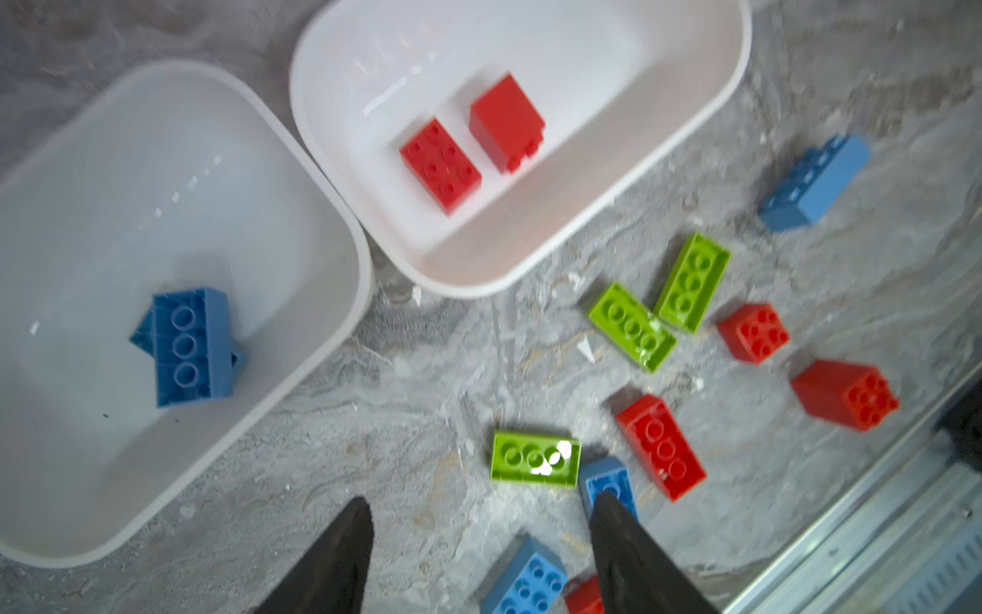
Operator: vertically in the picture, does the blue brick at (820, 177) go down or up to reach the red lego at (660, 444)?
a) down b) up
Robot: a) down
Operator: With the red lego at (660, 444) as reference, pick right or left: where is the blue brick at (820, 177) in the image?
a) right b) left
Robot: a) right
Operator: Imagine someone sliding the red lego at (660, 444) over to the small square red plastic brick at (441, 167). Right or left, in the image?
a) left b) right
Robot: a) left
Operator: Does the small square red plastic brick at (441, 167) span less than 6 centimeters in width?
a) Yes b) No
Robot: a) Yes
Operator: Is the red lego at (660, 444) less than 2.2 centimeters wide?
a) No b) Yes
Robot: a) No
